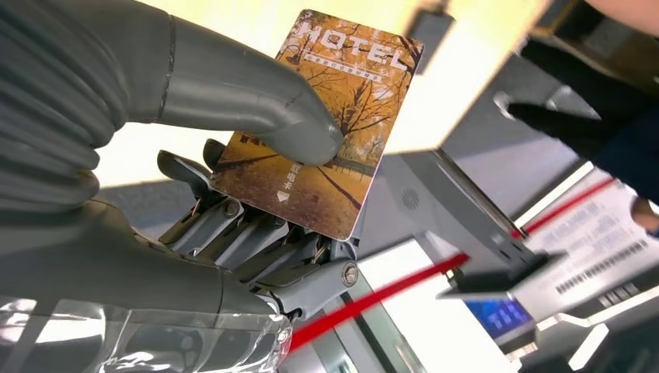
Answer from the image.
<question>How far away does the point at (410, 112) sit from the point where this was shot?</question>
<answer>0.48 meters</answer>
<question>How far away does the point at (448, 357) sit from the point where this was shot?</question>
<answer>2.94 meters</answer>
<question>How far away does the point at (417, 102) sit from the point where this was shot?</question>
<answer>0.47 meters</answer>
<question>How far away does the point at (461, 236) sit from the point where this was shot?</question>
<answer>1.35 meters</answer>
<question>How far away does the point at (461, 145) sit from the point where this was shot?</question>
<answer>2.73 meters</answer>
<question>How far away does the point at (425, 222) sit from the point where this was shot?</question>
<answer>1.48 meters</answer>
